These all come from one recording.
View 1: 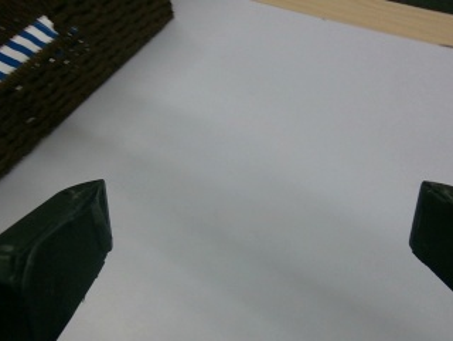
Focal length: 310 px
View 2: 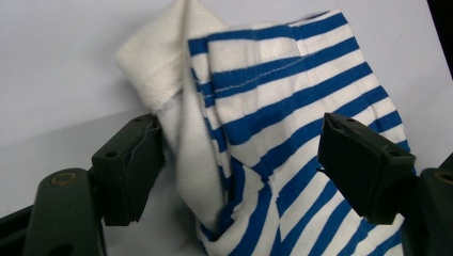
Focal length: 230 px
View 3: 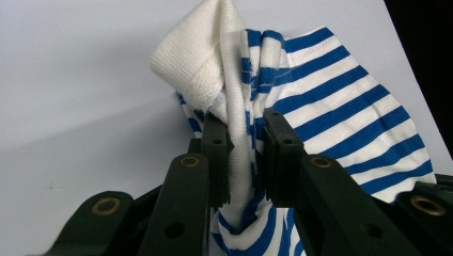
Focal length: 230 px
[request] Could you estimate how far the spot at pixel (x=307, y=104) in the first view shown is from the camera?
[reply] about 308 mm
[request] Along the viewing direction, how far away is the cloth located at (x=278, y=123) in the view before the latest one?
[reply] about 107 mm
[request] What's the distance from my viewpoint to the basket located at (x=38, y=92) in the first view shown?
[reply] about 285 mm
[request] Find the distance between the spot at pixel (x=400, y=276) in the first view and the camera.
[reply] about 221 mm
